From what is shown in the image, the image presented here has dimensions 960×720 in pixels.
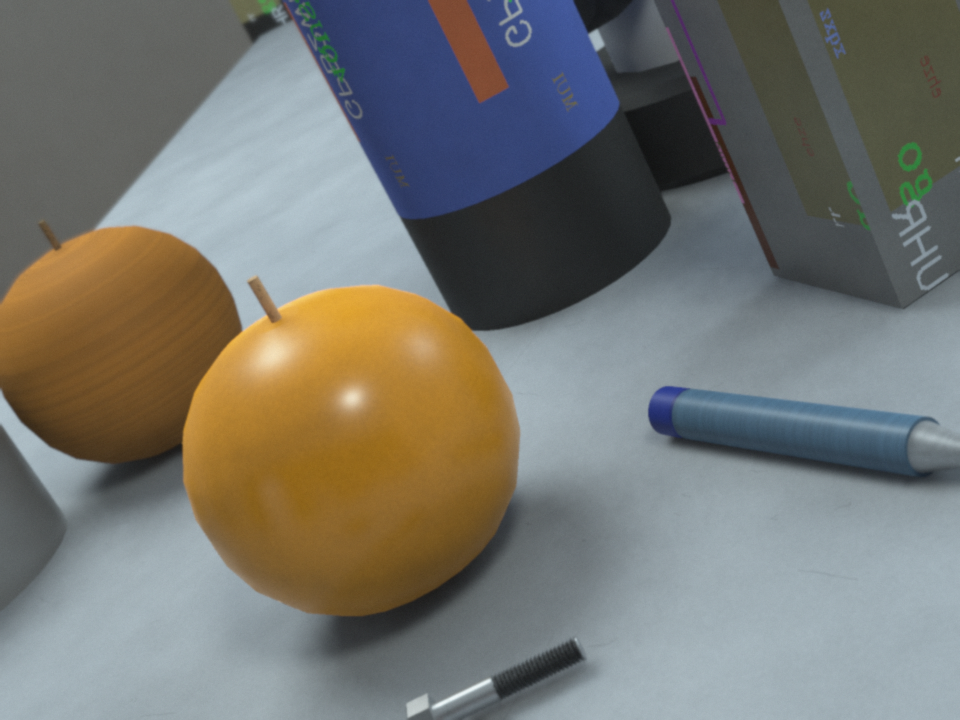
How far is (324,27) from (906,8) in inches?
6.40

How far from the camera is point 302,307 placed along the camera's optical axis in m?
0.291

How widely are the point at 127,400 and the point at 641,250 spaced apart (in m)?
0.163

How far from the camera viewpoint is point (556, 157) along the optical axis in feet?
1.300

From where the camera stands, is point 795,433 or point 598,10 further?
point 598,10

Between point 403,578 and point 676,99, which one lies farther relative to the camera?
point 676,99

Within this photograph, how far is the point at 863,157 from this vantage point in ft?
0.991

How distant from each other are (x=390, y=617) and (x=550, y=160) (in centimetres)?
15.1

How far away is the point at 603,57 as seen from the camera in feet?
1.662

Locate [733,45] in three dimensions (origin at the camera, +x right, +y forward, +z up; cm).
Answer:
(5.7, 31.3, 7.0)

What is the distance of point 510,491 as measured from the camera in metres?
0.295

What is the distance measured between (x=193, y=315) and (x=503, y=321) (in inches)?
3.88

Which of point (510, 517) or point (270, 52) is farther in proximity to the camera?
point (270, 52)

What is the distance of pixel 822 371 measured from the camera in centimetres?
30.8

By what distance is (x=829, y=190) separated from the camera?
31.2 cm

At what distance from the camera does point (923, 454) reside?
0.250m

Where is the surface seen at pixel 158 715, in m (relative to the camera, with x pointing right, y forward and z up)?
(-0.072, 0.313, -0.079)

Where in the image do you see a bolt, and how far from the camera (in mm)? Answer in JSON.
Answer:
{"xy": [498, 685], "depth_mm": 253}
